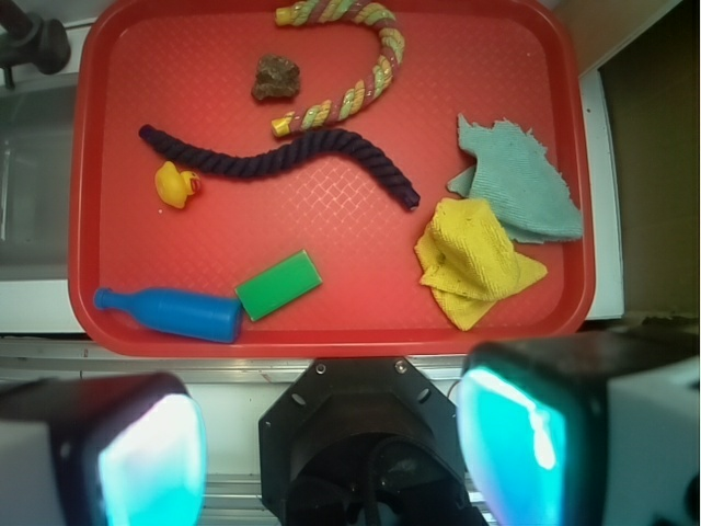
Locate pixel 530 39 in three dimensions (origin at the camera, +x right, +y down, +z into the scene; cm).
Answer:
(17.7, -20.4, 30.4)

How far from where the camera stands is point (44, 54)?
26.6cm

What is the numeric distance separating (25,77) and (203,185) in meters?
0.195

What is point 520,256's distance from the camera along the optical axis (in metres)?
0.280

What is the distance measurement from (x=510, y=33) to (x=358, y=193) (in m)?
0.203

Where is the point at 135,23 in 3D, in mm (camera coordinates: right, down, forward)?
(-168, -208, 286)

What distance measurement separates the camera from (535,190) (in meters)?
0.283

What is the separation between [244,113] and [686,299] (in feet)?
1.223

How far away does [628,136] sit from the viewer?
28.8cm

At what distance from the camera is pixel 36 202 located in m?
0.279

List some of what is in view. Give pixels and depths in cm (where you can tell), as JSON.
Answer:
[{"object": "yellow round toy", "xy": [173, 183], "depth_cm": 26.2}, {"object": "striped yellow-pink rope", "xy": [382, 75]}, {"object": "rock", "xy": [274, 78], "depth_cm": 27.4}, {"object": "blue bottle", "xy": [175, 313], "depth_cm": 25.2}, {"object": "red tray", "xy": [110, 166], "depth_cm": 28.0}, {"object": "green block", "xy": [278, 284], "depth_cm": 26.8}]

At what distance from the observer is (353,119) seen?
0.291m

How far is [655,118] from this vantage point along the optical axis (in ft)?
0.855

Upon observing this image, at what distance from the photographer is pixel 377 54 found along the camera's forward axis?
29.4 centimetres

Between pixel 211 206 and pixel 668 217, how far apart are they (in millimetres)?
359
